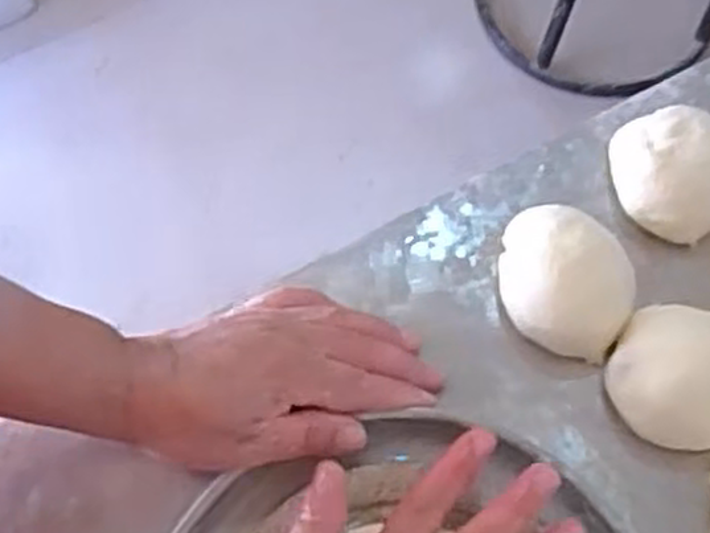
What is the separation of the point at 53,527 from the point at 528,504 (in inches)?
8.91

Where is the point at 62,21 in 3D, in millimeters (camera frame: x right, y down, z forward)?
(-463, -387, 1509)

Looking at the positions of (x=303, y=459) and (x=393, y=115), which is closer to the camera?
(x=303, y=459)

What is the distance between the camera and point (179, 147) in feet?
5.10

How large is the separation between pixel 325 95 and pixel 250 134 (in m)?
0.14

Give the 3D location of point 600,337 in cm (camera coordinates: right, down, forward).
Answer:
(12.1, 3.5, 48.6)

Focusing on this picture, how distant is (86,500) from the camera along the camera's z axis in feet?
1.59

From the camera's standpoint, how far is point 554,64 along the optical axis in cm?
146.9

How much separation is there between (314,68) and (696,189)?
116.3cm

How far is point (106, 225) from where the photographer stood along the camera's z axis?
5.156ft

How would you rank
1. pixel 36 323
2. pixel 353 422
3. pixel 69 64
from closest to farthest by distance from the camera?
pixel 36 323
pixel 353 422
pixel 69 64

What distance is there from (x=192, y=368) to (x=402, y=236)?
14.3 centimetres

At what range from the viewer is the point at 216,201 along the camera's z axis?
61.34 inches

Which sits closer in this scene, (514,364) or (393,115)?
(514,364)

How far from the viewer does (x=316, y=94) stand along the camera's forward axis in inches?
62.41

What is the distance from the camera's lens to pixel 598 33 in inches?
56.27

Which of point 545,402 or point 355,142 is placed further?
point 355,142

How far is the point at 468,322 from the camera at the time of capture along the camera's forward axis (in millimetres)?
513

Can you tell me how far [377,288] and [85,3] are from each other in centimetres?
119.5

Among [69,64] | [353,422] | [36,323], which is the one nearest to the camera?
[36,323]

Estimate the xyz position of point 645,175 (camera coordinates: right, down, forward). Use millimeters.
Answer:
(151, -48, 508)

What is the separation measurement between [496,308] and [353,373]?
93 mm

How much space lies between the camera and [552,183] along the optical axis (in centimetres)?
54.3
